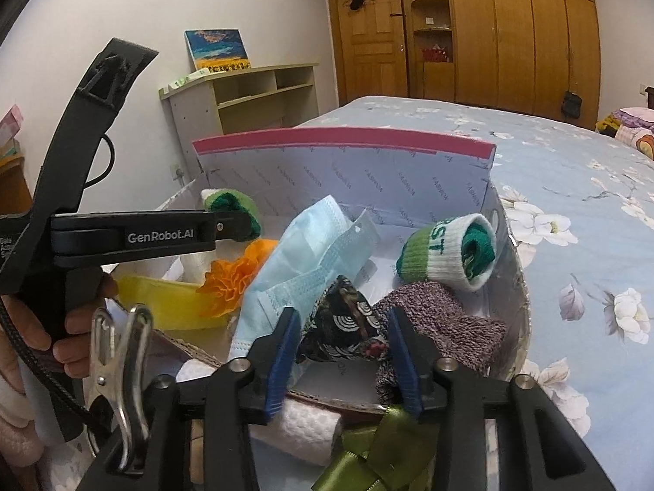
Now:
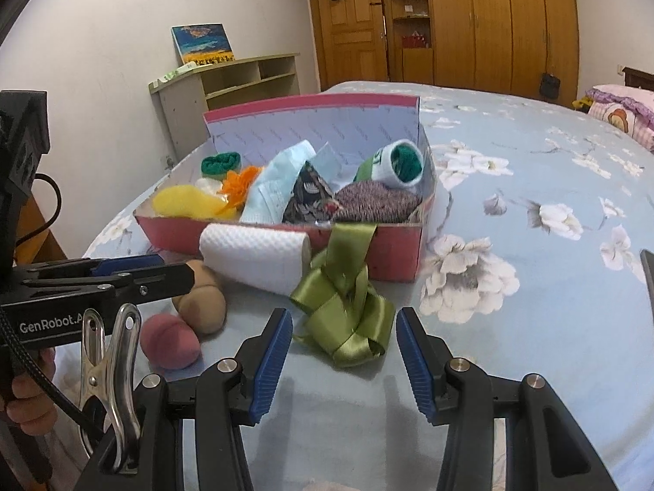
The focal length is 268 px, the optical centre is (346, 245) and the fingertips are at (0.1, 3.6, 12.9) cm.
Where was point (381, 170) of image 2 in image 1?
[443, 266]
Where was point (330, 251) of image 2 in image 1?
[377, 449]
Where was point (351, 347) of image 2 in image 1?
out of view
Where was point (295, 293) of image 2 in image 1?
[318, 485]
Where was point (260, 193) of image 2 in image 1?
[260, 306]
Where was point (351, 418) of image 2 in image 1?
out of view
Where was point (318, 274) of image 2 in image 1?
[354, 459]
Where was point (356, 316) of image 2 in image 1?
out of view
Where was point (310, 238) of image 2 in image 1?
[344, 417]
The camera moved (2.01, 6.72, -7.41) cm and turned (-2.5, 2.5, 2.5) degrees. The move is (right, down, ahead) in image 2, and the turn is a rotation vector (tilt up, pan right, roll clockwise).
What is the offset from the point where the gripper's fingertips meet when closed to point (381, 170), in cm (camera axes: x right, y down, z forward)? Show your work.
In image 1: (443, 266)
Lens distortion: small
Without the rotation = (443, 266) rotated by (2.5, -2.5, -2.5) degrees = (430, 250)
Shift in y = 250 - 170 = 80 px
Pixels from centre = 250 - 245 = 5 px
Depth = (focal length * move down - pixels from centre * move ahead) / shift = (268 * 6.72 - 5 * (-7.41)) / 80 = (1800.96 - (-37.05)) / 80 = 1838.01 / 80 = 23.0 cm
Right of the camera: about 3.1 cm
Down from the camera: about -6.6 cm
Offset = (right, down, depth) - fingertips = (3.1, -6.6, 23.0) - (0.1, 3.6, 12.9) = (3.0, -10.2, 10.1) cm
Between the fingers? no
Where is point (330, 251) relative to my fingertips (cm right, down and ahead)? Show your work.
In image 1: (377, 449)
Lens distortion: too large to triangulate
Depth by eye: about 15.8 cm
Right of the camera = (x - centre x) * depth / focal length = (330 - 346) * 15.8 / 268 = -0.9 cm
Down from the camera = (y - centre y) * depth / focal length = (251 - 245) * 15.8 / 268 = 0.4 cm
Offset = (right, down, depth) - fingertips = (-0.9, 0.4, 15.8) - (0.1, 3.6, 12.9) = (-1.0, -3.2, 2.9) cm
Between the fingers? no
